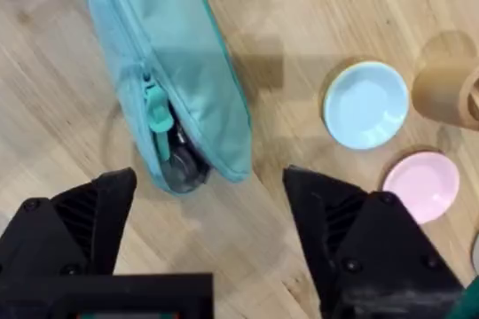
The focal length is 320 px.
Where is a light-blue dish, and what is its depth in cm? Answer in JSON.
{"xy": [365, 105], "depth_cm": 30.4}
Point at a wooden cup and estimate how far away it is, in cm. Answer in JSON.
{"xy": [452, 89], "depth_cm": 26.5}
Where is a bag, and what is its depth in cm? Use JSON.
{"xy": [177, 72], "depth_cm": 21.2}
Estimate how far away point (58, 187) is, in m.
0.32
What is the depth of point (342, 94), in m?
0.30
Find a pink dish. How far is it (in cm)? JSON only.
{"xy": [422, 184], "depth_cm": 33.3}
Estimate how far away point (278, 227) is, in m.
0.35
